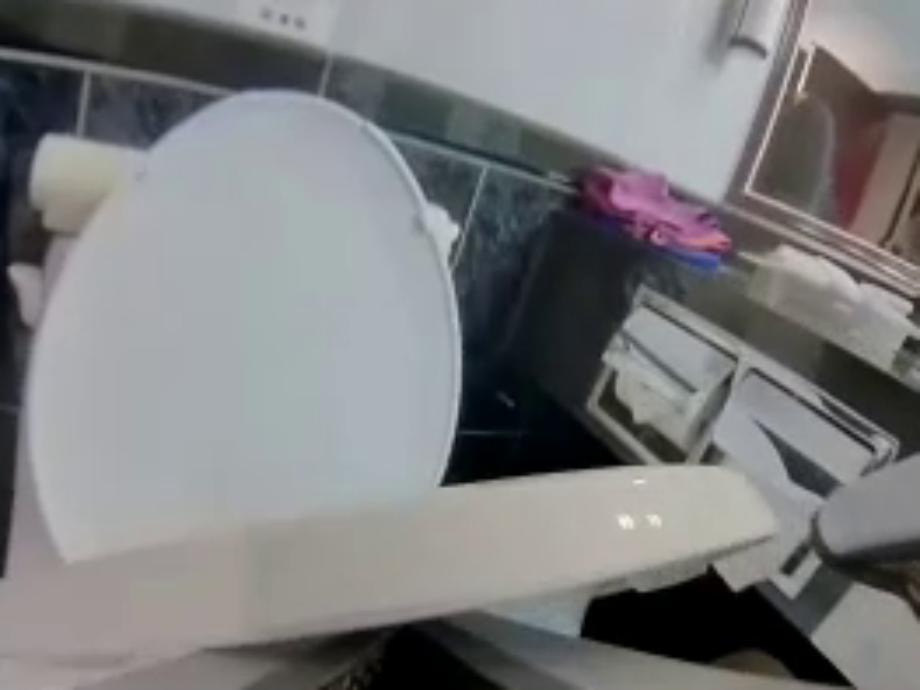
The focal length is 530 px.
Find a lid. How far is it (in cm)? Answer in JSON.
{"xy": [250, 348], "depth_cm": 40.3}
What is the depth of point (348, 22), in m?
0.510
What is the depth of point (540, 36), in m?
0.584
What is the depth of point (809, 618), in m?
0.356
